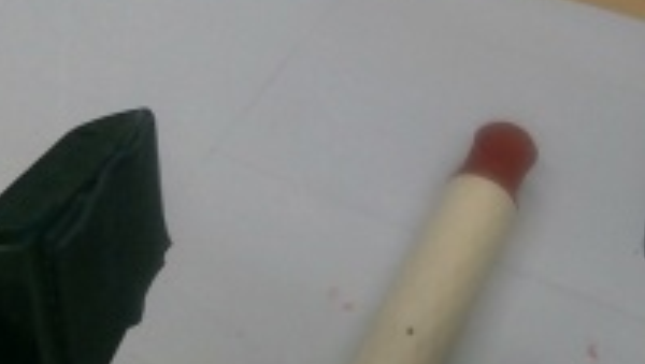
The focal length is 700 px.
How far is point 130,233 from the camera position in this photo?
0.298 ft

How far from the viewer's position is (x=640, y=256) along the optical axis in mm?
223

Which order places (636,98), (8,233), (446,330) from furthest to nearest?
(636,98) → (446,330) → (8,233)

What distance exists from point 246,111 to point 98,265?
0.591ft

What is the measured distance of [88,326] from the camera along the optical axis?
3.14 inches

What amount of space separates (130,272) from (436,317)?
0.351 ft

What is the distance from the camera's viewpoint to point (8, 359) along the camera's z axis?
0.234 ft

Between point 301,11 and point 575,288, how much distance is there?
0.522ft

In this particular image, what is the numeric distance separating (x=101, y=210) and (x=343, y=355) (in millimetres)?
130

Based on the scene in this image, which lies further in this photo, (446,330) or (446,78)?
(446,78)

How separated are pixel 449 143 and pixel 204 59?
0.101 metres

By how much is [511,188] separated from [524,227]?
0.074 feet

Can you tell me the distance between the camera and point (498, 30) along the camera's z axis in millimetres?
293

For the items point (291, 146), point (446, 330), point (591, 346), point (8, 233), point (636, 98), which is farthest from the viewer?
point (636, 98)

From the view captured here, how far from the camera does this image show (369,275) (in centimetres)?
21.6

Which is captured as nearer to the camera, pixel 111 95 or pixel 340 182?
pixel 340 182

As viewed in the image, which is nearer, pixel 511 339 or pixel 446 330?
pixel 446 330

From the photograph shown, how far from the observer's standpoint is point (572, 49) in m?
0.286

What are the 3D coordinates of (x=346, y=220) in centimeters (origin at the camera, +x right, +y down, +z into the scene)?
(0.8, 1.2, 22.8)

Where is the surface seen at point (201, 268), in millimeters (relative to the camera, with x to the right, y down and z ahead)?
(-36, 26, 215)

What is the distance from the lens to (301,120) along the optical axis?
0.840 feet

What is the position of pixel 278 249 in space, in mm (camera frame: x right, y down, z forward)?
(-13, 21, 220)

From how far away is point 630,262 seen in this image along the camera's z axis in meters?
0.221
